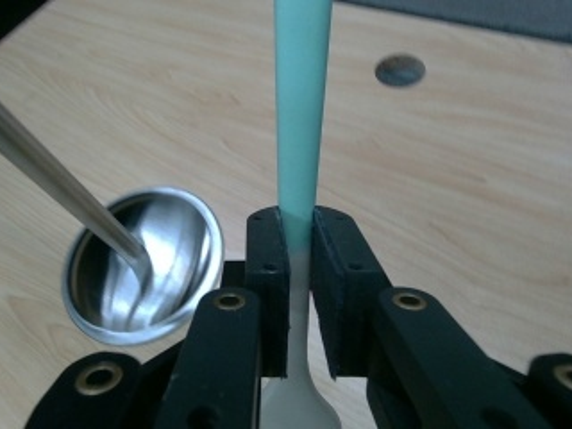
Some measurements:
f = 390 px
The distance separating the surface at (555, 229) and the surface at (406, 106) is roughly 163 mm.
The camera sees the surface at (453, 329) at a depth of 63 mm.
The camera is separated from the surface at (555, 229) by 301 mm.
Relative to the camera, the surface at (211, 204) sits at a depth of 351 mm.
